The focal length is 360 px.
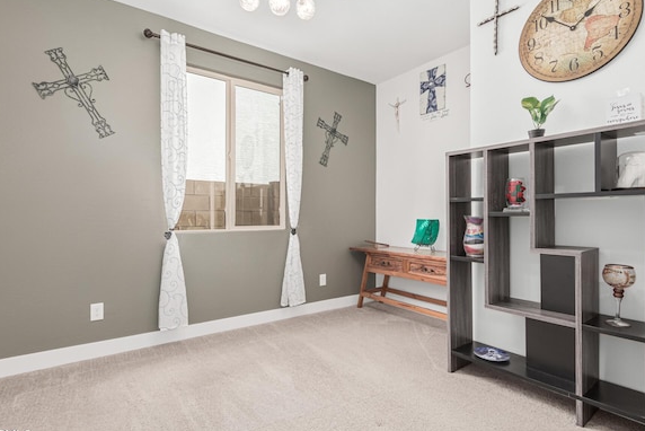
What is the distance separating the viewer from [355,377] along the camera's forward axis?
7.64 ft

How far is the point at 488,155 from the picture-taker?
2.17 meters

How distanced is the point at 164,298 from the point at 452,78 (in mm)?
3342

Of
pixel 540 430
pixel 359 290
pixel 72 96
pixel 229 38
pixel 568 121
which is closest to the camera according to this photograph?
pixel 540 430

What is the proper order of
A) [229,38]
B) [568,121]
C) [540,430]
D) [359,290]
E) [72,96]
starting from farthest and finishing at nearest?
[359,290] > [229,38] > [72,96] > [568,121] > [540,430]

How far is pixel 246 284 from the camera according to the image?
132 inches

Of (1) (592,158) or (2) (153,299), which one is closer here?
(1) (592,158)

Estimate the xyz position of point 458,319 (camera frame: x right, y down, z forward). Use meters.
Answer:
(0.92, 0.71, 2.46)

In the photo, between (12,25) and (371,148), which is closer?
(12,25)

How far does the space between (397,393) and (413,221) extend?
2.18 metres

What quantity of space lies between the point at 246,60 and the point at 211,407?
2.86 metres

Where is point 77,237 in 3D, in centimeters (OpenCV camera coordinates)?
(-177, 16, 254)

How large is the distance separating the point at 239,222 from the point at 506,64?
2480 mm

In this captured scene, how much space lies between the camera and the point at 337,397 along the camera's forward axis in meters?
2.07

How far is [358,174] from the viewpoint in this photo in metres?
4.28

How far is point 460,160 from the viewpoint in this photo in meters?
2.46

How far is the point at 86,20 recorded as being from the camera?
2572 millimetres

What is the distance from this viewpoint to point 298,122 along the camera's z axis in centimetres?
361

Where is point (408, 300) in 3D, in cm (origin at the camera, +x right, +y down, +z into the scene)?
(96, 95, 404)

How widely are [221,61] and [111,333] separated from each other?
96.3 inches

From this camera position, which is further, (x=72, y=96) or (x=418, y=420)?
(x=72, y=96)

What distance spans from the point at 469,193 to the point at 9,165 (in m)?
3.12

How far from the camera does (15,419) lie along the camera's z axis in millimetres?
1810
